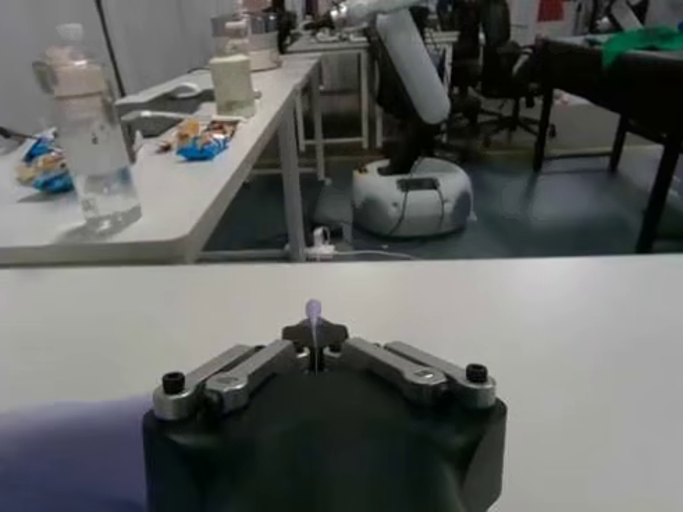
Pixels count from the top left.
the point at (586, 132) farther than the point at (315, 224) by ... 3.3 ft
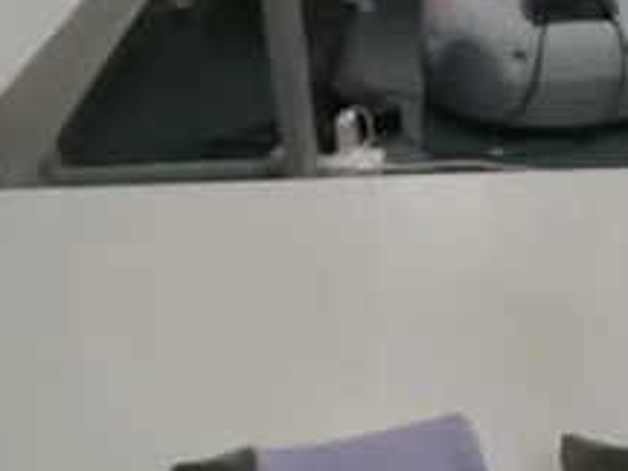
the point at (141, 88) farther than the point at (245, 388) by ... 7.3 ft
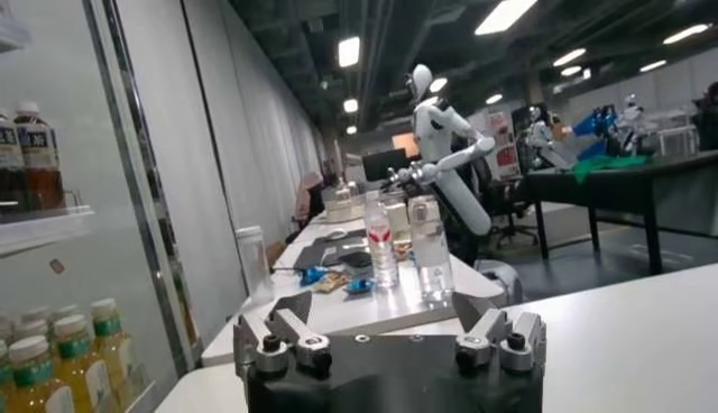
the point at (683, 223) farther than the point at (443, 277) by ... 5.3 ft
